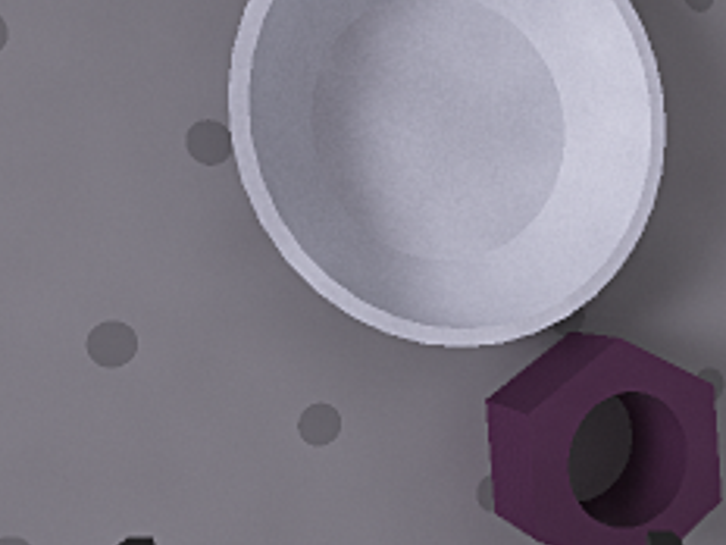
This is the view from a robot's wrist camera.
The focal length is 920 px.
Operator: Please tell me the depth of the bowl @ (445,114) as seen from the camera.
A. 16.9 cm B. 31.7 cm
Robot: A. 16.9 cm
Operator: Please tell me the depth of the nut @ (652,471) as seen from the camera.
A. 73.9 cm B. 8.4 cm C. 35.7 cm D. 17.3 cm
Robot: D. 17.3 cm
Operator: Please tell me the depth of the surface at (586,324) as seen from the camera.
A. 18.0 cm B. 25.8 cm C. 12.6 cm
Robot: A. 18.0 cm
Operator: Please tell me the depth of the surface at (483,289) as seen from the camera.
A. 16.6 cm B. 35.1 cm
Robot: A. 16.6 cm
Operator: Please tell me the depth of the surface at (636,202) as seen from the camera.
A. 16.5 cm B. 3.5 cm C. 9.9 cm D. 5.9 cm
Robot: A. 16.5 cm
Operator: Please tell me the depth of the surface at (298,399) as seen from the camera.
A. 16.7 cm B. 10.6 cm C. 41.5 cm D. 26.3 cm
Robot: A. 16.7 cm
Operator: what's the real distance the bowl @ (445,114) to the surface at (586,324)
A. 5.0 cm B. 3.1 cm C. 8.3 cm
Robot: A. 5.0 cm
